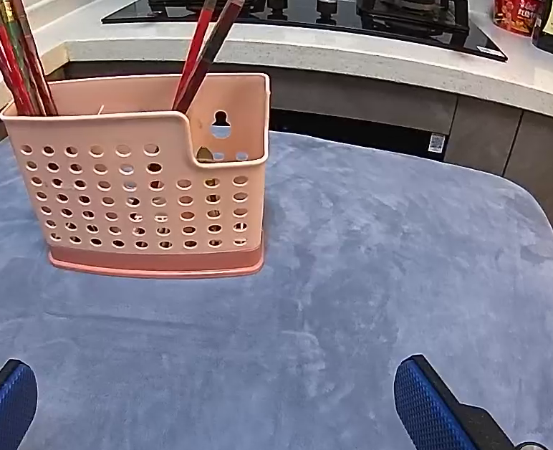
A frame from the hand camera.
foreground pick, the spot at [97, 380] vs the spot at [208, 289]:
the spot at [97, 380]
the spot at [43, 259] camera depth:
352 mm
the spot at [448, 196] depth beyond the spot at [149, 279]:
112 mm
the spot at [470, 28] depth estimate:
808 mm
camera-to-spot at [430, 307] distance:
342 mm
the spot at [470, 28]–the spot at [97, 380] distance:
919 mm
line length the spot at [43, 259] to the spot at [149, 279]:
103 mm
